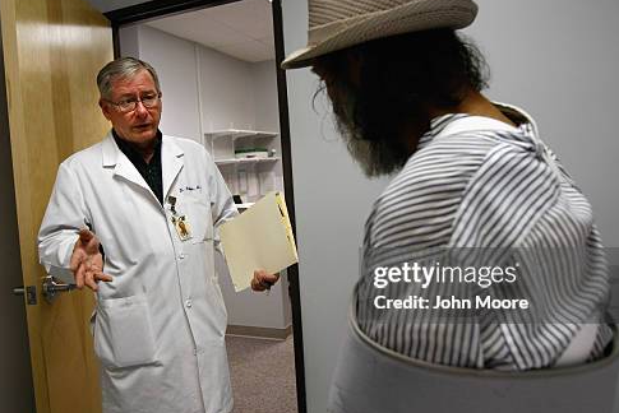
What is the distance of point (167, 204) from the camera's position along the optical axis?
156cm

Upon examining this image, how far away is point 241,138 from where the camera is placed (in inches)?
199

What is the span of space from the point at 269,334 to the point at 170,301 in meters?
2.72

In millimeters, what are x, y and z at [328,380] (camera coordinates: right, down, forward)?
(71, 661, 1943)

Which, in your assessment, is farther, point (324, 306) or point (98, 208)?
point (324, 306)

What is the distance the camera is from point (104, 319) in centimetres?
147

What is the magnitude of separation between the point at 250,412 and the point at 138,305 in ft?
4.81

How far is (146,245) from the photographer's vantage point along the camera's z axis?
1.49 metres

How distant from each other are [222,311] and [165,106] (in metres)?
2.76

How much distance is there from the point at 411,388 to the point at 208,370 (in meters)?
1.08

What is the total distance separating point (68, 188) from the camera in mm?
1486

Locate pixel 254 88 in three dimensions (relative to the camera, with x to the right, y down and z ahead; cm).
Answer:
(-59, -127, 541)

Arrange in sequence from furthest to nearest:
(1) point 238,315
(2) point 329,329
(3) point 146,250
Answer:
(1) point 238,315
(2) point 329,329
(3) point 146,250

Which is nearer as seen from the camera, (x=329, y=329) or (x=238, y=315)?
(x=329, y=329)

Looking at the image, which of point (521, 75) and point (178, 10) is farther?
point (178, 10)

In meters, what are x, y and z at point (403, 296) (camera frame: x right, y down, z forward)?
(0.11, 0.10, 0.57)

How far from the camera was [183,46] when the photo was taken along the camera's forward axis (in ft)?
13.9

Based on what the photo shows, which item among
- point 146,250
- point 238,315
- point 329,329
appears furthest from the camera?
point 238,315

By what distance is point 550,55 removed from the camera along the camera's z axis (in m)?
1.64

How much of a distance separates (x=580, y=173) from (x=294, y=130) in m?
0.98

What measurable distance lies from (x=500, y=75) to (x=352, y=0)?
115 cm

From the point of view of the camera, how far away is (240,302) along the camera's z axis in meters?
4.20

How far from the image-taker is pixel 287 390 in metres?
2.95
